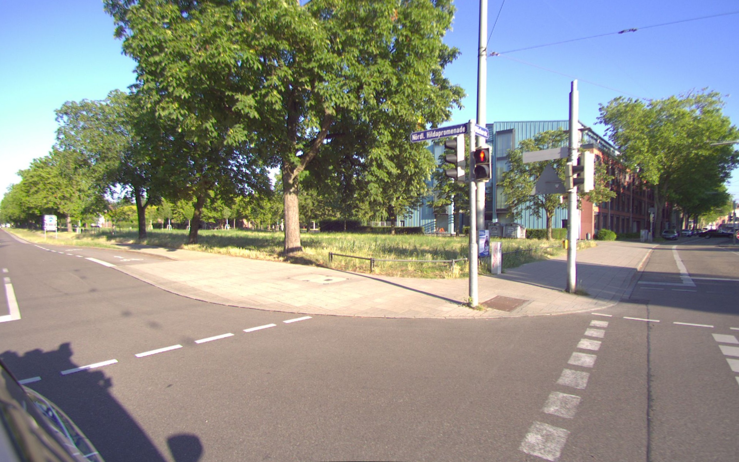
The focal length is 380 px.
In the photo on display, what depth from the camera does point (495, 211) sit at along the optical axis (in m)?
49.3

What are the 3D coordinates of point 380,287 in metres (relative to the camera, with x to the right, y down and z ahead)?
(0.37, 1.23, 8.48)

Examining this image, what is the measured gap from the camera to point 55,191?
180 feet

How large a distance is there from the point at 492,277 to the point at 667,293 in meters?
3.88

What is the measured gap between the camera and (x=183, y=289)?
8.38 meters

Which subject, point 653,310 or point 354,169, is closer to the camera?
point 653,310

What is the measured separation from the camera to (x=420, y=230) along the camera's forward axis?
48.8m

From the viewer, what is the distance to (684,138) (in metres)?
39.8

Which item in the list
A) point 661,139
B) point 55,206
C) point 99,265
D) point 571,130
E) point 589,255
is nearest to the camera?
point 571,130

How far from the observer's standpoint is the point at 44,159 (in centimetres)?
5477

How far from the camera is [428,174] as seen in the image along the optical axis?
13174 millimetres

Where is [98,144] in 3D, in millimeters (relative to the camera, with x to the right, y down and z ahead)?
(-17061, -5355, 24703)

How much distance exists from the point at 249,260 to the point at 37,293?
648 cm

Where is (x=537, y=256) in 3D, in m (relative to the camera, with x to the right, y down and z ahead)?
(7.39, 1.13, 16.37)

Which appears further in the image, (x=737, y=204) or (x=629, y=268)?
(x=737, y=204)

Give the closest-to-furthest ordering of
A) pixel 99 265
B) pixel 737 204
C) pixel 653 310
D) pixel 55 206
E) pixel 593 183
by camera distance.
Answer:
1. pixel 653 310
2. pixel 593 183
3. pixel 99 265
4. pixel 737 204
5. pixel 55 206

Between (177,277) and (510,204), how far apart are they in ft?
93.0

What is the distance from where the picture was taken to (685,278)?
11.7 m

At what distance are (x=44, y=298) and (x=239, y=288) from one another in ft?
12.2

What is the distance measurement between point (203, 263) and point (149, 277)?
9.43ft

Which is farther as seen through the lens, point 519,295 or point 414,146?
point 414,146

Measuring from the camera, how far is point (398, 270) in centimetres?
1064

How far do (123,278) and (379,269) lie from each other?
681 cm
